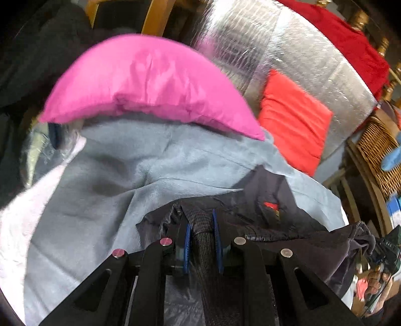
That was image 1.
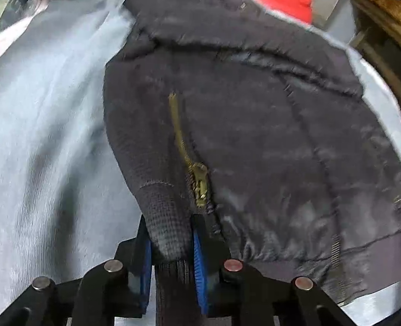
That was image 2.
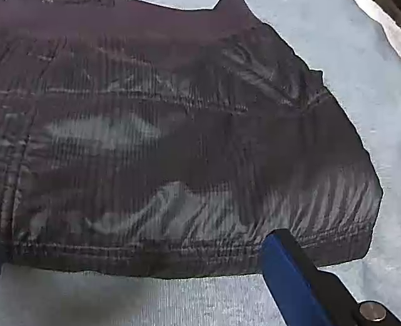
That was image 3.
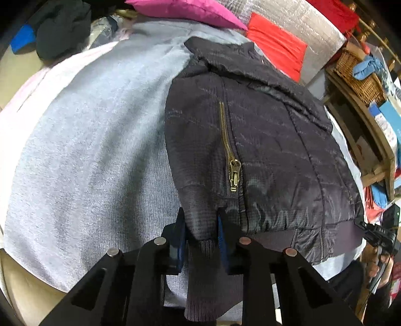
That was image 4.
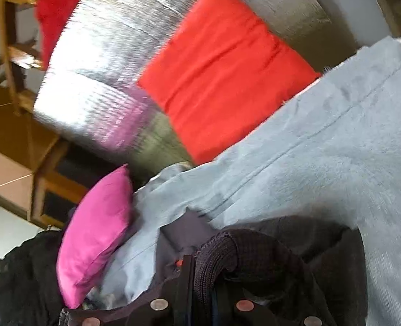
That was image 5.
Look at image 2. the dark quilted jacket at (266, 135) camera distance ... 10.2 inches
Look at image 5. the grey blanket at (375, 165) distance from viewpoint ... 8.3 inches
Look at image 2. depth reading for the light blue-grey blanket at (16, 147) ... 7.1 inches
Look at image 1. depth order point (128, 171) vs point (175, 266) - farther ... point (128, 171)
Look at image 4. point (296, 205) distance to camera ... 6.3 inches
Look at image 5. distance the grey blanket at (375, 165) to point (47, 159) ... 40.0 inches
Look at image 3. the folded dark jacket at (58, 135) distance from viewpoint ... 9.5 inches
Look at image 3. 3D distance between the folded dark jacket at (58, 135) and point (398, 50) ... 22.1 inches
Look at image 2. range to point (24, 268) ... 5.2 inches
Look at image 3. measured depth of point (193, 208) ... 9.6 inches
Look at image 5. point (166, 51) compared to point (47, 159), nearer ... point (166, 51)
